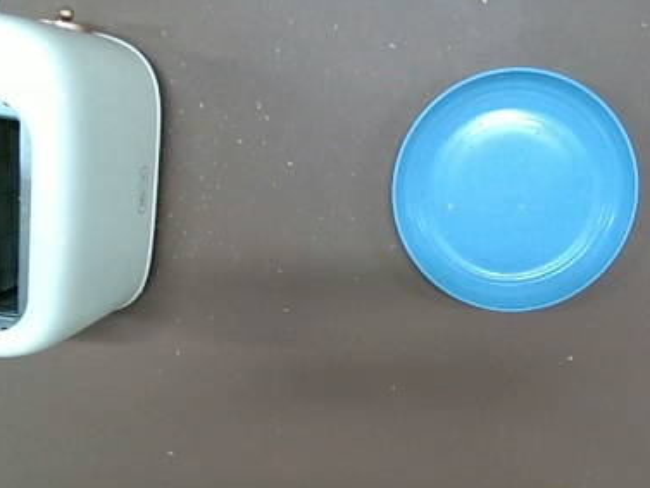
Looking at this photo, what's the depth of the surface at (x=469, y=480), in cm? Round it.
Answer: 61 centimetres.
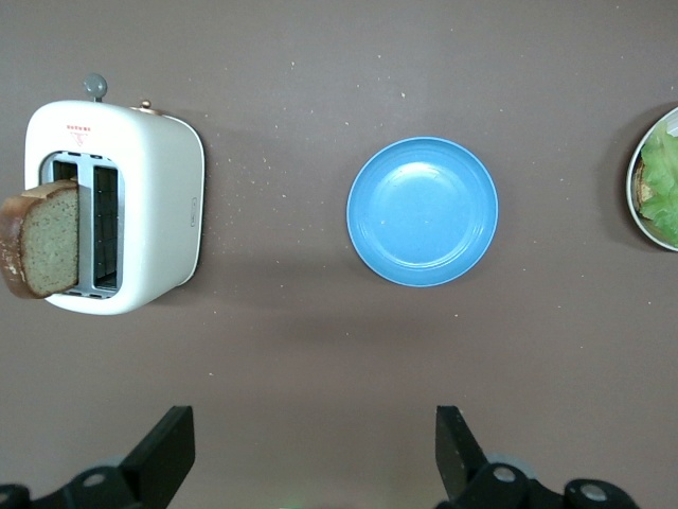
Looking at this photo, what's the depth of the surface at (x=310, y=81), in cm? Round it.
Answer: 54 centimetres.
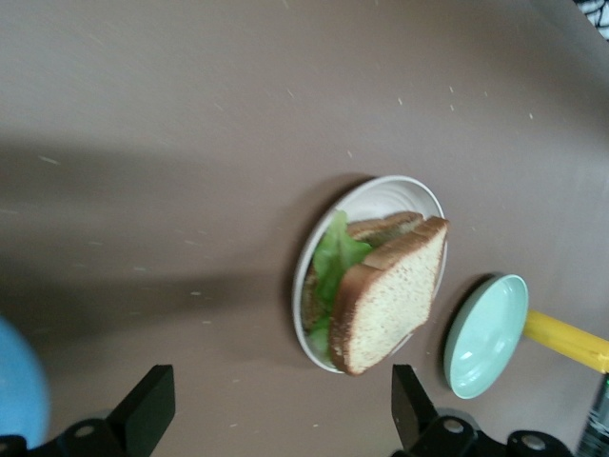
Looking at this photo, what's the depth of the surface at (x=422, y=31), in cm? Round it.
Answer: 34 centimetres.
